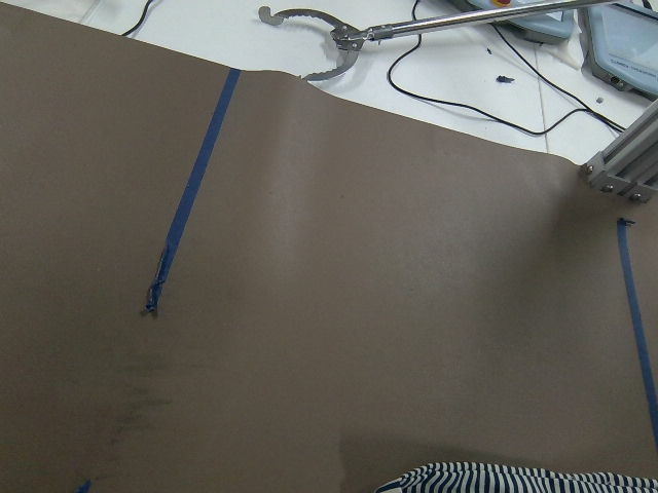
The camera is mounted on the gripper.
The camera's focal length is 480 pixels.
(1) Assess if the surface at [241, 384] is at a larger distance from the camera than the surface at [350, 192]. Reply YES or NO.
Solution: NO
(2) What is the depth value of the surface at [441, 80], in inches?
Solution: 26.7 inches
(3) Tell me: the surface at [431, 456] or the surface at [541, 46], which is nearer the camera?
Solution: the surface at [431, 456]
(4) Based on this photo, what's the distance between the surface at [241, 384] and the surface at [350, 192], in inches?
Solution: 7.3 inches
